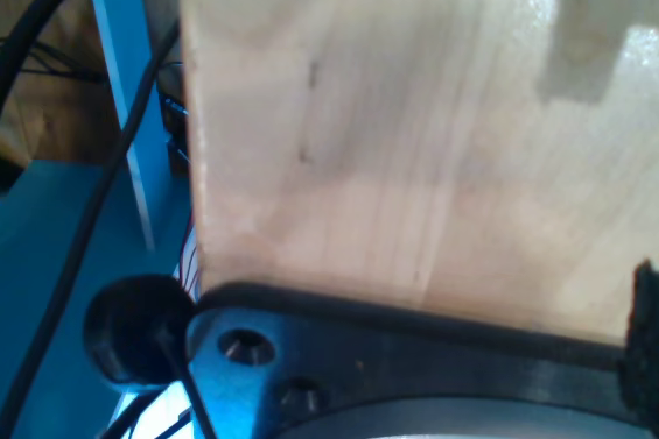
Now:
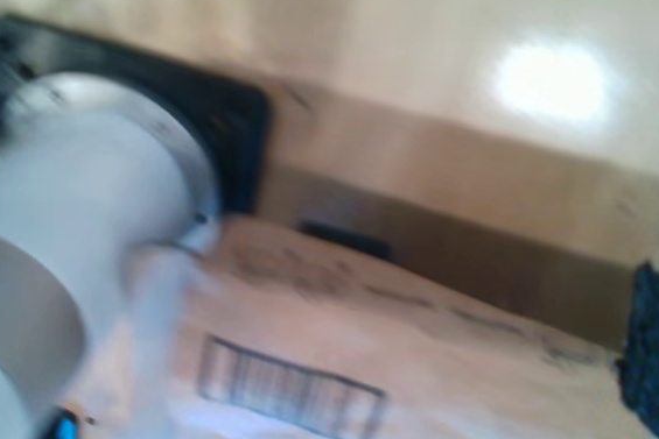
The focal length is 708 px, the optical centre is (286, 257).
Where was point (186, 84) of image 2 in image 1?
out of view
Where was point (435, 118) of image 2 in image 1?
out of view
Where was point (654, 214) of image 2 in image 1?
out of view
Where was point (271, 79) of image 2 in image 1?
out of view
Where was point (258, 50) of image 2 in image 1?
out of view
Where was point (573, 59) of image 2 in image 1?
out of view
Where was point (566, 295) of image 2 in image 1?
out of view
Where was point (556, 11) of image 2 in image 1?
out of view
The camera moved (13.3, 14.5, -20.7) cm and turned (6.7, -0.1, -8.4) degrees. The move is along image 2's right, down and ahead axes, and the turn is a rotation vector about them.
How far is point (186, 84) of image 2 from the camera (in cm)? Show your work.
Same point in image 1: out of view, so can't triangulate
Depth by eye ≈ 33.8 cm
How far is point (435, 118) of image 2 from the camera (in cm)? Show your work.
Same point in image 1: out of view, so can't triangulate
Depth by eye ≈ 31.8 cm
